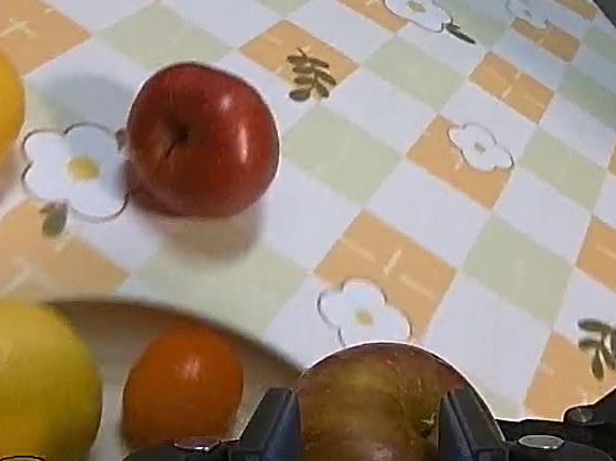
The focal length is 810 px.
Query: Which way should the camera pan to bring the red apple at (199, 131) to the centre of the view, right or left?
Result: Left.
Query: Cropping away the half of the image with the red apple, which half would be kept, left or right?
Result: Right.
